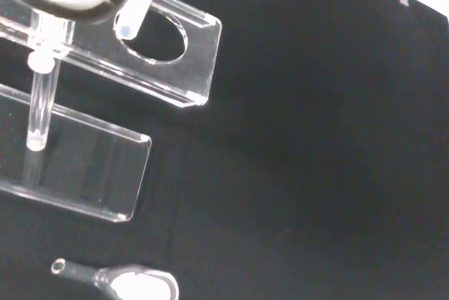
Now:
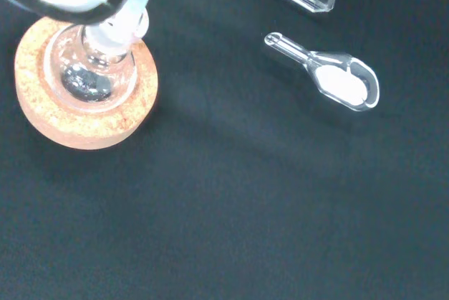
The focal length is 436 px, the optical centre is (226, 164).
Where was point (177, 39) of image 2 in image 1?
out of view
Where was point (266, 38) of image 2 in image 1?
[53, 266]
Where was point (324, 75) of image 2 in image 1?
[121, 285]
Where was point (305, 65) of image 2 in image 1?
[96, 284]
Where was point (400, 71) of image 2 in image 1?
[212, 259]
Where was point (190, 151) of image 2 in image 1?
out of view
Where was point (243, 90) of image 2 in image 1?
out of view
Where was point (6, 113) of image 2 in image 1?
out of view
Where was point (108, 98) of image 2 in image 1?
out of view
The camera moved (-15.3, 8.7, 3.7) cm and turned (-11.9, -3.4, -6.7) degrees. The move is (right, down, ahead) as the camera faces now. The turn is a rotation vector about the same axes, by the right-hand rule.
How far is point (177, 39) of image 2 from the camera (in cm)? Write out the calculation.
Match in image 1: out of view, so can't triangulate
Depth by eye: about 31.5 cm
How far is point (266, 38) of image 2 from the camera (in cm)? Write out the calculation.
Match in image 1: (53, 266)
Lens distortion: small
With the camera's turn undone = (53, 266) rotated by (11.9, 3.4, 6.7) degrees = (81, 154)
Shift in x = 81 - 266 = -185 px
Pixels from centre = 81 - 226 = -145 px
Depth = (focal length * move right - pixels from centre * move ahead) / shift = (436 * (-15.3) - (-145) * 3.7) / (-185) = (-6670.8 - (-536.5)) / (-185) = -6134.3 / (-185) = 33.2 cm
